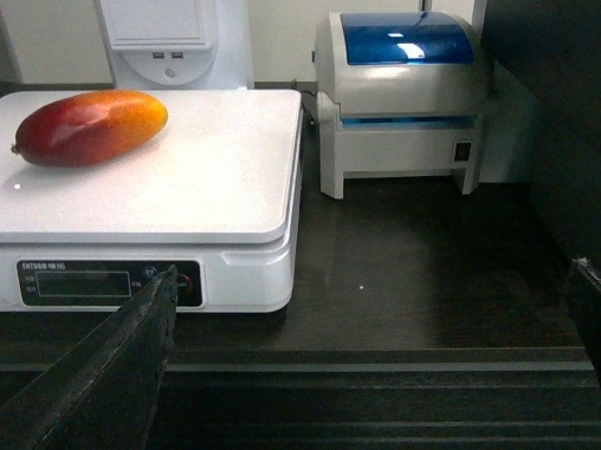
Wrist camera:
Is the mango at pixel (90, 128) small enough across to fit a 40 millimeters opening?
no
